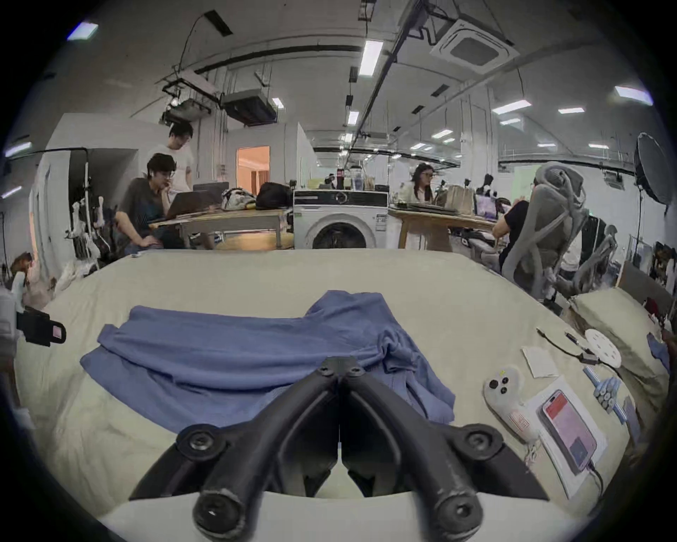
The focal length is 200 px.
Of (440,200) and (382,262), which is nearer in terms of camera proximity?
(382,262)

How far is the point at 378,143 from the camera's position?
692.8cm

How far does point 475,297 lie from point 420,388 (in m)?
0.41

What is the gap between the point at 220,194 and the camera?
1.30 meters

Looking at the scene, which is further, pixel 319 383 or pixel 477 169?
pixel 477 169

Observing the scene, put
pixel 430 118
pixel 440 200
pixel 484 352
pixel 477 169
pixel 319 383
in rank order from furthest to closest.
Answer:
pixel 430 118 → pixel 477 169 → pixel 440 200 → pixel 484 352 → pixel 319 383

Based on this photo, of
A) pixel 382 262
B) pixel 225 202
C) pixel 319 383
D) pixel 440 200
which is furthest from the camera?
pixel 440 200

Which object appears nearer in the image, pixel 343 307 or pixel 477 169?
pixel 343 307

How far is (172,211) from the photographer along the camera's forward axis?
2.985 feet

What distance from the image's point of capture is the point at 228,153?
4.84m

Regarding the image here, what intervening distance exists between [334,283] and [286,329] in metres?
0.26

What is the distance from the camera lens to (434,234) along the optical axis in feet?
6.06

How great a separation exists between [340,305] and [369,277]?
0.26 metres

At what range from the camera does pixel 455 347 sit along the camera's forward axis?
31.6 cm

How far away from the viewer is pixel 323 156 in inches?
279.45

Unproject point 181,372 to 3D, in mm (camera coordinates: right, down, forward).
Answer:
(-250, 161, 229)

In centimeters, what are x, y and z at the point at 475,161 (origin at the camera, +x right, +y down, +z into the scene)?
(405.2, -324.4, 446.1)

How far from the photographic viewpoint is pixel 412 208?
1220 millimetres

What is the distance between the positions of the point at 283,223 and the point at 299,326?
1015mm

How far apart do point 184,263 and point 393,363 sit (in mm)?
868

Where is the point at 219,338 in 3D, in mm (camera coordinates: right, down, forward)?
(-220, 124, 316)

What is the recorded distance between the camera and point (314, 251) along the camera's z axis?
90.8cm

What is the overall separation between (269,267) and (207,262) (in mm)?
310
